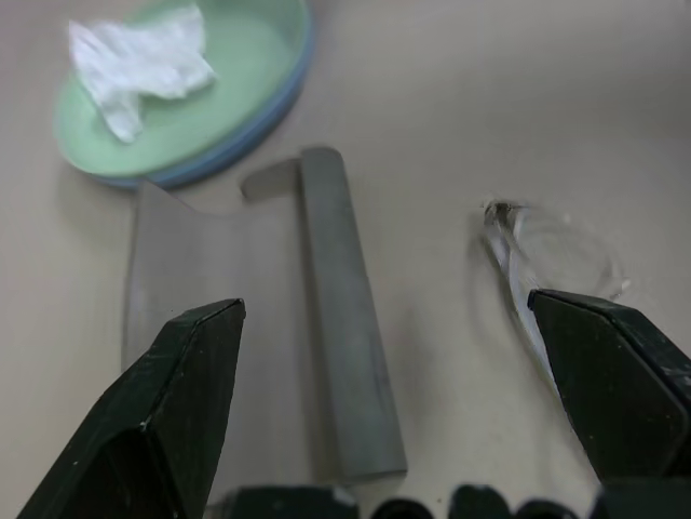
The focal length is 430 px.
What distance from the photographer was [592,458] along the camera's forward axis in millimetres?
79

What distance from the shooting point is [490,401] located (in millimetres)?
158

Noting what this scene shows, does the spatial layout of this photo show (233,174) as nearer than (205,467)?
No

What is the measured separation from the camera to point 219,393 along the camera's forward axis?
8.3cm

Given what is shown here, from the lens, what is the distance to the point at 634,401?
0.07 m

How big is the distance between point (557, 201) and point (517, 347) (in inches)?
2.71

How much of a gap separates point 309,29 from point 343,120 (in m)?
0.08

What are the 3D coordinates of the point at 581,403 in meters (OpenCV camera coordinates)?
(0.046, 0.028, 0.082)

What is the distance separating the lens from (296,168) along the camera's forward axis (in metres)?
0.24

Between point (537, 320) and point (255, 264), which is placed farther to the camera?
point (255, 264)

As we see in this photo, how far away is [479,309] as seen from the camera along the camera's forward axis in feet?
0.57

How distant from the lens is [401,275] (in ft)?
0.63

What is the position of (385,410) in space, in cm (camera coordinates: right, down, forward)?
(1.4, 5.1, 14.5)

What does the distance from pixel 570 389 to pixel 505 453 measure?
7.5 centimetres

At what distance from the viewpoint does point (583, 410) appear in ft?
0.27

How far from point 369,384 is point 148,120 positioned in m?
0.26

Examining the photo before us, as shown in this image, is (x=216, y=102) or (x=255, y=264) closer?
(x=255, y=264)

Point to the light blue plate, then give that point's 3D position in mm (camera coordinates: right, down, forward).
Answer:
(240, 146), at (-63, -68, 253)
